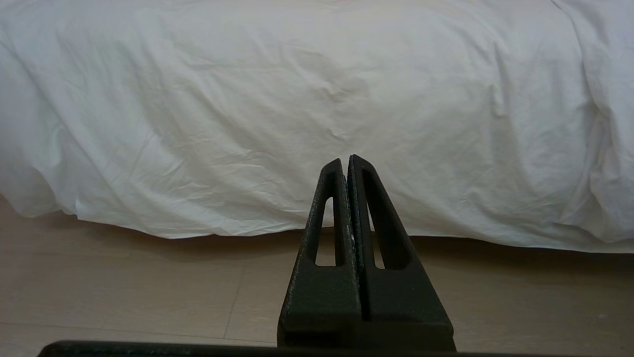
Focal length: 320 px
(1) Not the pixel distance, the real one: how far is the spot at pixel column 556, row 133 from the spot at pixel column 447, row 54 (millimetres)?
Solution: My estimate is 228 millimetres.
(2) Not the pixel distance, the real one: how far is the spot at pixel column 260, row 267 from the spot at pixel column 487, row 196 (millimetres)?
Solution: My estimate is 561 millimetres.
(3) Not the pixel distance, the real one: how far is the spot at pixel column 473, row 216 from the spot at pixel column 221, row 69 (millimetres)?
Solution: My estimate is 551 millimetres.
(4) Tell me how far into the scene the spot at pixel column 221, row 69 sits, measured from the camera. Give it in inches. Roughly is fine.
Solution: 23 inches from the camera.
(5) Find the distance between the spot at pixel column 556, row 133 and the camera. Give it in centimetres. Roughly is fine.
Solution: Estimated at 55 centimetres.
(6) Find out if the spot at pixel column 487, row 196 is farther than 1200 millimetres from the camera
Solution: no
